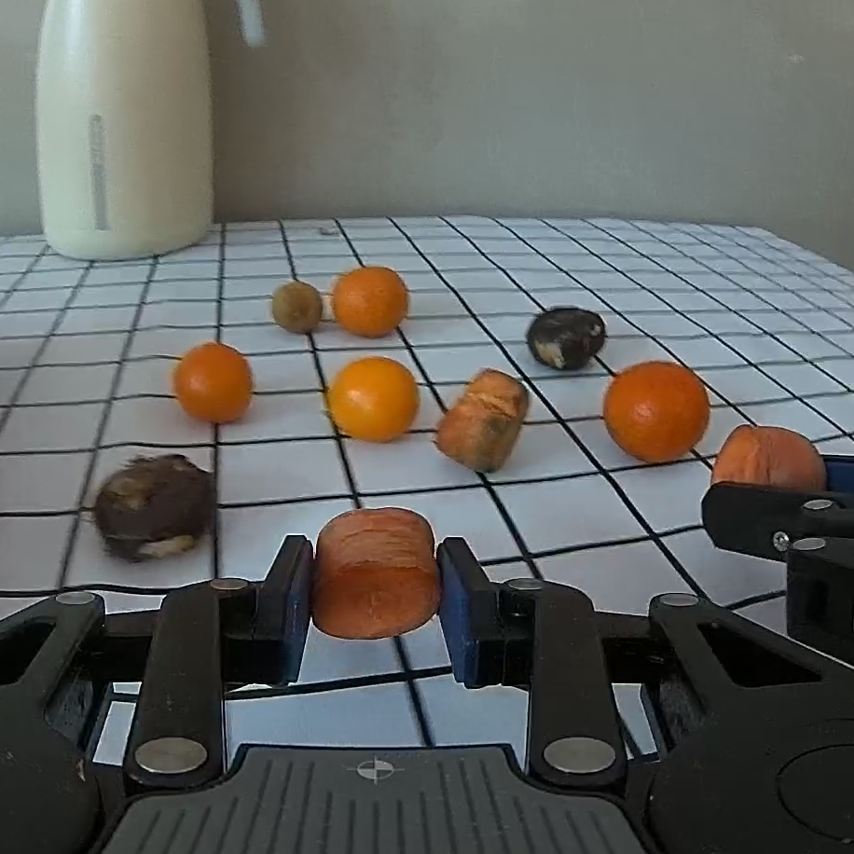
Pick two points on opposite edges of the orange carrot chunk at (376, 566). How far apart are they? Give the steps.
Physical span ≈ 2.8 cm
Edge pixels: (376, 509), (376, 640)
Apparent span = 640 - 509 = 131 px
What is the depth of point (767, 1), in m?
0.587
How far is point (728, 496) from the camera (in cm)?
17.1
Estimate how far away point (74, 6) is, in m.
0.395
